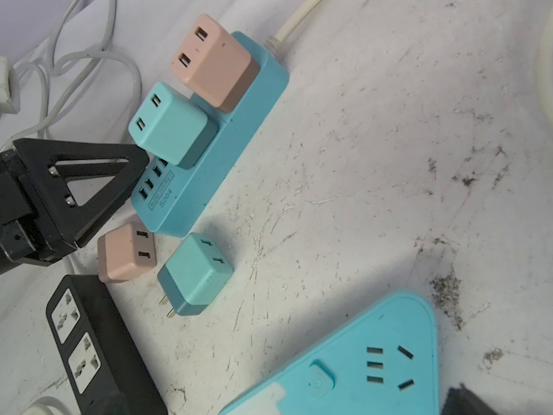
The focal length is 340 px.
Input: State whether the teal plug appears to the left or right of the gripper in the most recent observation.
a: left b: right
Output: a
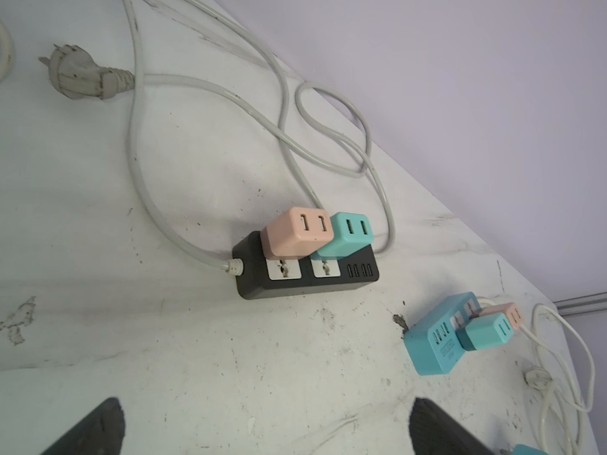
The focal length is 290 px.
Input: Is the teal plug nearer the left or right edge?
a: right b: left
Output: a
